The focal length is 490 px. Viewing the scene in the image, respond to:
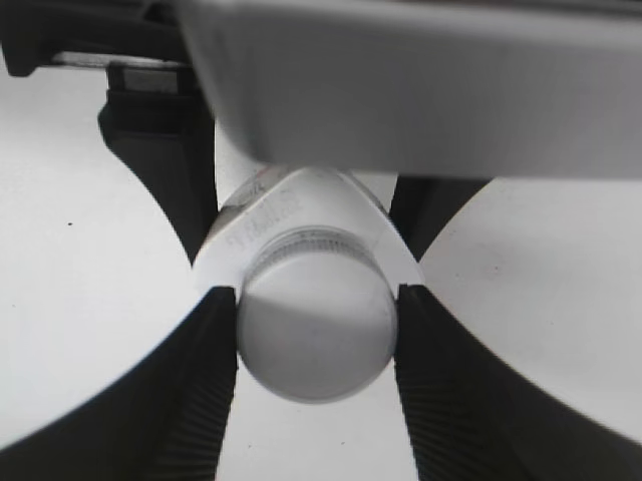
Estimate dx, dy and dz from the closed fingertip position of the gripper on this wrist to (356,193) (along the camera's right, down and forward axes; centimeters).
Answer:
(1.1, -3.4, 1.8)

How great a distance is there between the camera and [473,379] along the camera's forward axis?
0.261 ft

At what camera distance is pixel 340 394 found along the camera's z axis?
0.390ft

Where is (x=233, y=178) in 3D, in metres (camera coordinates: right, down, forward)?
(-0.042, -0.020, 0.228)

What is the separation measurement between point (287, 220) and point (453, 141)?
81 millimetres

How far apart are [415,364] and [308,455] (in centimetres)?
18.6

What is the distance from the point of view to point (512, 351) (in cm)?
25.8

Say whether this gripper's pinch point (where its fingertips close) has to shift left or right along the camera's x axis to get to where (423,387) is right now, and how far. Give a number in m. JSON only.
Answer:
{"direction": "right", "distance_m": 0.021}

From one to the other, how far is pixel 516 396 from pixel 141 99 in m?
0.113

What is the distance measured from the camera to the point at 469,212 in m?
0.241

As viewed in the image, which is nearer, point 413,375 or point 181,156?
point 413,375

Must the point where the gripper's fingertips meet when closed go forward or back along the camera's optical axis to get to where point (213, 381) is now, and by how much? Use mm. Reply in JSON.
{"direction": "back", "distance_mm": 26}

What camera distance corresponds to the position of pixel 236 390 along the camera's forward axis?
0.250 metres

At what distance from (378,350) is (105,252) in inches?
6.42

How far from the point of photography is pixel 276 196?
137mm

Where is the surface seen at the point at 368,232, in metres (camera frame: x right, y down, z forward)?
(0.013, 0.003, 0.136)

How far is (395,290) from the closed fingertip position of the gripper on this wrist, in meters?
0.030

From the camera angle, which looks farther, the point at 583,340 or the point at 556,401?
the point at 583,340

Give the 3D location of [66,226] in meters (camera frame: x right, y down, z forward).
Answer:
(-0.118, 0.002, 0.227)

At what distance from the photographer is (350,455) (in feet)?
0.861

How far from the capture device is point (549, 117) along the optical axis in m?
0.055

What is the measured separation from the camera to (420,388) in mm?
99

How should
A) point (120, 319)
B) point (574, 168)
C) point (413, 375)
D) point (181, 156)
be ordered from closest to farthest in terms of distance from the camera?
point (574, 168) < point (413, 375) < point (181, 156) < point (120, 319)

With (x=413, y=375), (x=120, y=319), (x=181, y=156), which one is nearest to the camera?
(x=413, y=375)

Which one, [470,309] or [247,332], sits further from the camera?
[470,309]

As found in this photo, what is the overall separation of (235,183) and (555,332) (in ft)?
0.591

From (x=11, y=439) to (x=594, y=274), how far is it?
0.994ft
